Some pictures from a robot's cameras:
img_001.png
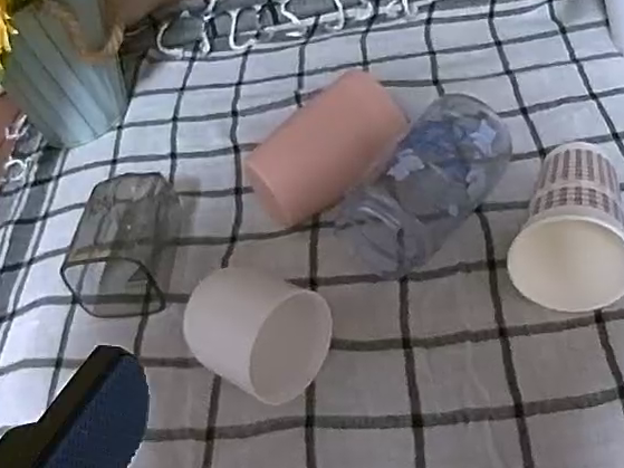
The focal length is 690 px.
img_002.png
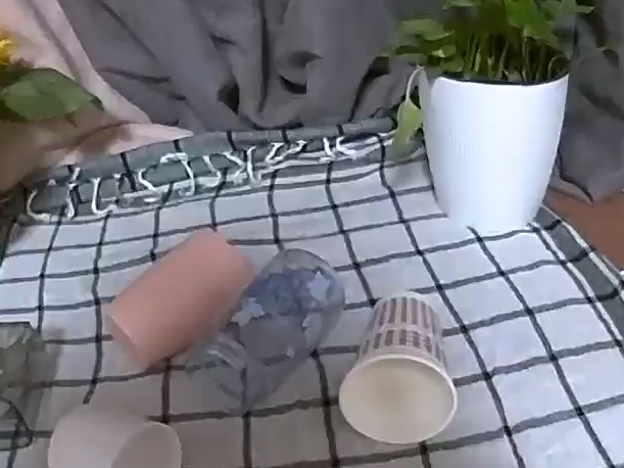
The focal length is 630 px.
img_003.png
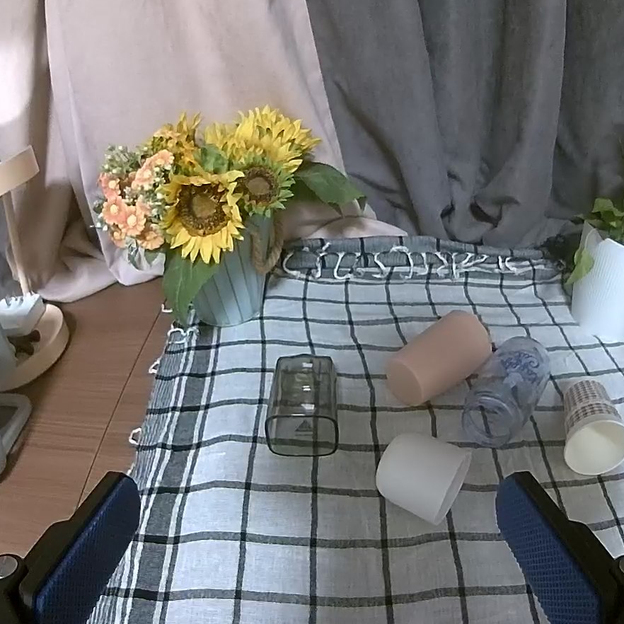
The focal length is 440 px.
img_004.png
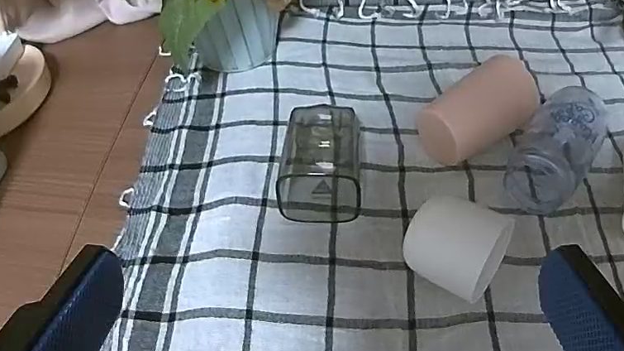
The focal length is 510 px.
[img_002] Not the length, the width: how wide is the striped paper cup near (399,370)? Roughly 2.6 in.
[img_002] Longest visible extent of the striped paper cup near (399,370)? 3.8 in.
